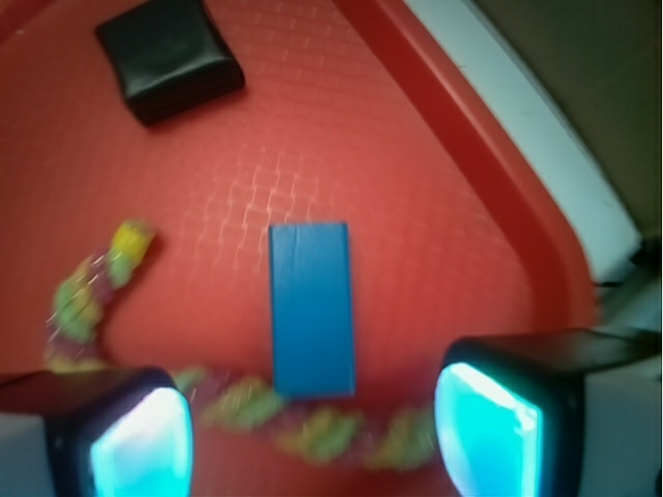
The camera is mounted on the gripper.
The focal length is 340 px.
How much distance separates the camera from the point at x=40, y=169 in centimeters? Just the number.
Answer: 13.9
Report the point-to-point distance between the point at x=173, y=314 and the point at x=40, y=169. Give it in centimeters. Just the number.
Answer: 8.8
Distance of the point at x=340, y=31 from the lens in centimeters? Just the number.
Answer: 15.0
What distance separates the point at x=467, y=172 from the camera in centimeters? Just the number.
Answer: 14.1
